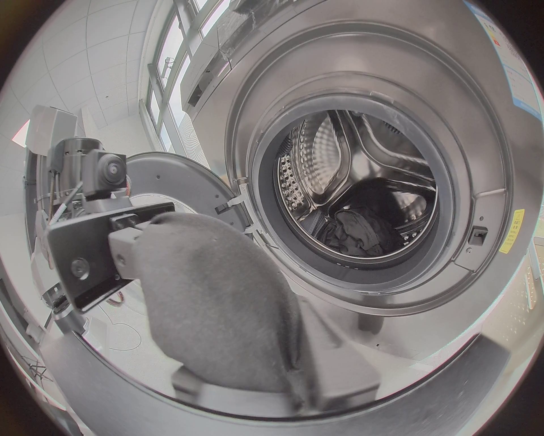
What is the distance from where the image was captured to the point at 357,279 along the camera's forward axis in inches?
9.86

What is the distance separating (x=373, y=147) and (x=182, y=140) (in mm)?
2516

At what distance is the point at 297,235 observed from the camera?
0.360 meters

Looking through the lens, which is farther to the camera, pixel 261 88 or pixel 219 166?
pixel 219 166

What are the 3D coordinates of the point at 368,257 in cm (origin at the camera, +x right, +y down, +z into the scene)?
(21.0, 8.6, 28.2)

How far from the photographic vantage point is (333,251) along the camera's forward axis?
336 millimetres

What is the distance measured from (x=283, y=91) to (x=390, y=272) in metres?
0.316

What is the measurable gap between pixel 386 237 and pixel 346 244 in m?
0.098

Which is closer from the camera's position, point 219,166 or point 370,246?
point 370,246

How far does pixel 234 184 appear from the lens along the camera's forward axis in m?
0.325

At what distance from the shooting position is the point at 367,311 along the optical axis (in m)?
0.241

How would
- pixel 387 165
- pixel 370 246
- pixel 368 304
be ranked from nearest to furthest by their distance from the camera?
pixel 368 304 → pixel 370 246 → pixel 387 165

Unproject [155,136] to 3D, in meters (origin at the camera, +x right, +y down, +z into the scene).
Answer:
(-2.726, -1.898, 2.614)

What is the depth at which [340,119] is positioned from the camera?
0.347 m

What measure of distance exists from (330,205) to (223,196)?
383 millimetres

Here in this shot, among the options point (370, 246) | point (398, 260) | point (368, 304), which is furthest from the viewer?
point (370, 246)

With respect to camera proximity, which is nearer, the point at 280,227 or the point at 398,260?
the point at 398,260

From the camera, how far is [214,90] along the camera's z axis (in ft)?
0.645

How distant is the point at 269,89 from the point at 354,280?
0.345m

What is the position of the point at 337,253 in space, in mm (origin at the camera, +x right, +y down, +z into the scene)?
(155, 85, 330)

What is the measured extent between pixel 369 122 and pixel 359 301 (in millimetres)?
432

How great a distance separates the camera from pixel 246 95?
175 millimetres

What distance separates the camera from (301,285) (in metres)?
0.357
